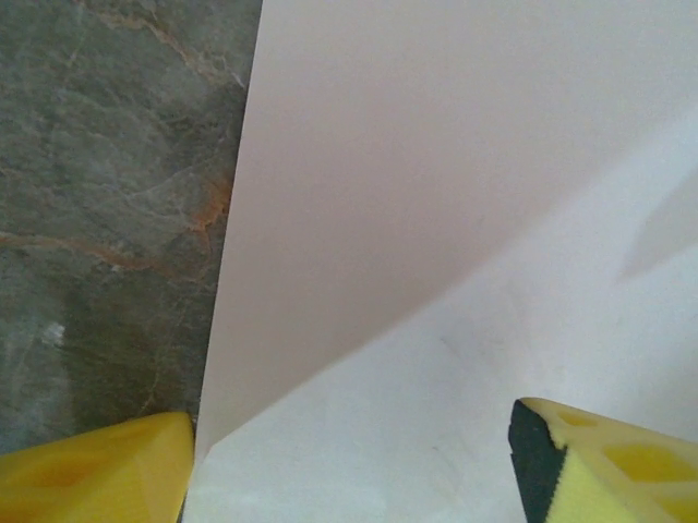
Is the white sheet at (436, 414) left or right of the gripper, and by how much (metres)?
right 0.022
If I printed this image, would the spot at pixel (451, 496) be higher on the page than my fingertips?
no
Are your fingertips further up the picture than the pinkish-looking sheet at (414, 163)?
no
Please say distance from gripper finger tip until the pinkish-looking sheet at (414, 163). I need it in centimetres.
5.7
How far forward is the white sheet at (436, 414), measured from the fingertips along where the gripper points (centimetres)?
1.1
